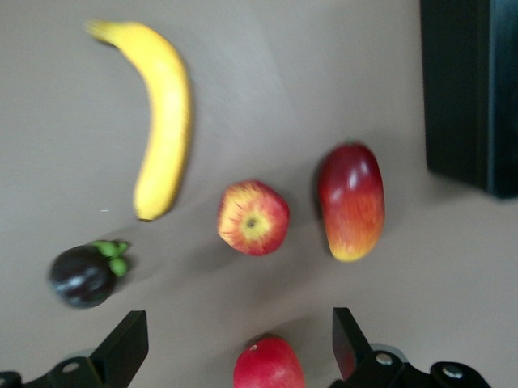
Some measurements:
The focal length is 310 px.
Of the two upright gridlines in a rule-of-thirds overlay, which one, right or left, is closer to the banana? Answer: left
Which of right or left would make the claim 'the banana isn't on the gripper's ___' the truth, judging by the camera view? Answer: right
